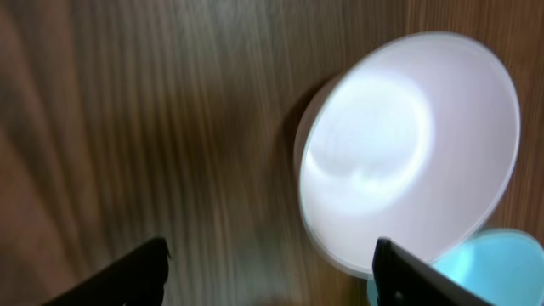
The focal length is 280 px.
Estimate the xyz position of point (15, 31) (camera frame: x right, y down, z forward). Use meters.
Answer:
(-0.114, -0.054, 0.121)

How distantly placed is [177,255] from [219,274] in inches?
1.21

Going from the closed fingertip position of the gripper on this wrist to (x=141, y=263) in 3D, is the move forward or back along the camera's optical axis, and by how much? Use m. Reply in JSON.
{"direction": "back", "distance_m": 0.019}

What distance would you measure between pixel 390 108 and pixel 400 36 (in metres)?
0.042

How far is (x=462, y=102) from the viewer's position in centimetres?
16.3

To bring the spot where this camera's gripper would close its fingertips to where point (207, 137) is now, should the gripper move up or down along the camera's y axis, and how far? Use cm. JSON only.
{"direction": "up", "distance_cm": 4.3}

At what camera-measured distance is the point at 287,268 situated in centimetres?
19.0

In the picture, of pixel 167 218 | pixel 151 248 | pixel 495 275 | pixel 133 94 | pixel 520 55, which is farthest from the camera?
pixel 495 275

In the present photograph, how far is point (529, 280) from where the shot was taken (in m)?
0.188

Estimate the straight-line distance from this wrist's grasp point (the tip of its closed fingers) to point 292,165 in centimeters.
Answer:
8.0

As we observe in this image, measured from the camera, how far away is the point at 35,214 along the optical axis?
0.144 m

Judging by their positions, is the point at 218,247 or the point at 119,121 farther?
the point at 218,247

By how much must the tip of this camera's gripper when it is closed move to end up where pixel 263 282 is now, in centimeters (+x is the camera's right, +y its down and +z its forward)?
(-0.5, 5.5, 9.4)

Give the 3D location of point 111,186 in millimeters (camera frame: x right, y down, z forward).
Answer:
(-87, 18, 149)

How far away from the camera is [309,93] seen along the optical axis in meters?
0.159

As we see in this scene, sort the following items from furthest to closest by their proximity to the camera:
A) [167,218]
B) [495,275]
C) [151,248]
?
[495,275]
[167,218]
[151,248]

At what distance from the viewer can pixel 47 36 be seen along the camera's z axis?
12.4 cm

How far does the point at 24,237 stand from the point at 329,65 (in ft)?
0.626

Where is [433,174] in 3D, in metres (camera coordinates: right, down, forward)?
(0.106, 0.014, 0.180)

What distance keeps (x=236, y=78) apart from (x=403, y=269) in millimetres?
116

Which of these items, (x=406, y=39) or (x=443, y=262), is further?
(x=443, y=262)

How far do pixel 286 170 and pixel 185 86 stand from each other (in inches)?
2.95

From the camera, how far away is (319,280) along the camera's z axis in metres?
0.199

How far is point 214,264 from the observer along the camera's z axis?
0.176m

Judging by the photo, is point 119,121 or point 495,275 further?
point 495,275

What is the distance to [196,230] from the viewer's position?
16.7cm

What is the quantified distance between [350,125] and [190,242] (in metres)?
0.121
